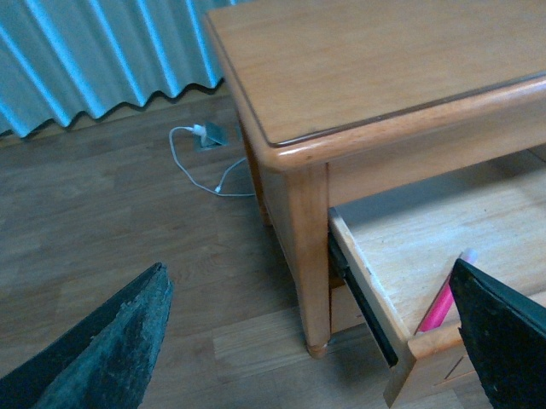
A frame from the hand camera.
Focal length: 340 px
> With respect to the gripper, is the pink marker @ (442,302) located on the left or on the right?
right
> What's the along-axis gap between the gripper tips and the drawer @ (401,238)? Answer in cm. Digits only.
28.2
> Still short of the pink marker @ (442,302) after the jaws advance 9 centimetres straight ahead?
Yep
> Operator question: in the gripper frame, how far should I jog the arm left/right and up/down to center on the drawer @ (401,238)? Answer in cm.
15.6 to the right; 18.4 down
